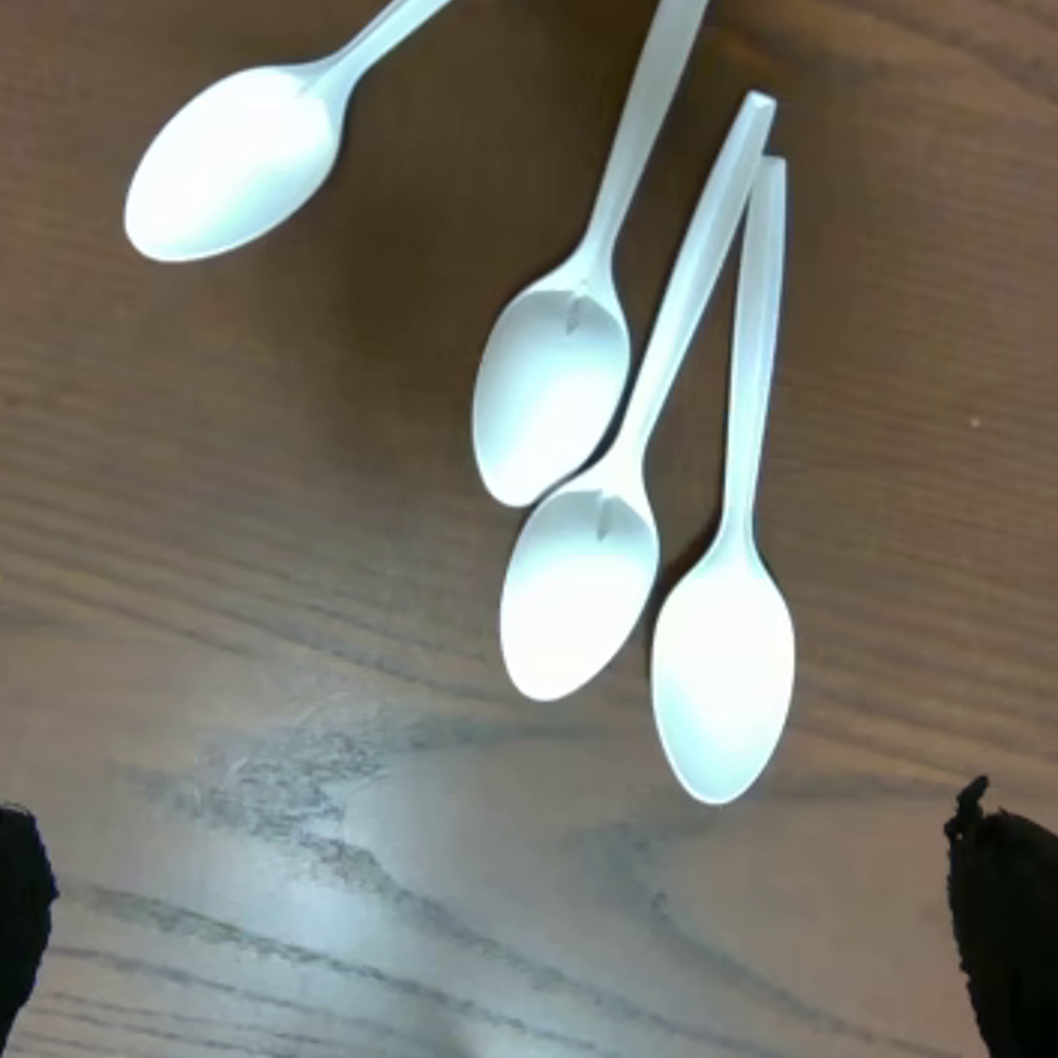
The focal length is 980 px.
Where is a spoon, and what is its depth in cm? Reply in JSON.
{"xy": [585, 558], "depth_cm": 25.5}
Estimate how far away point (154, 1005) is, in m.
0.26
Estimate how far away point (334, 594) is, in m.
0.26
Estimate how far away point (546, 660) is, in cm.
25.9
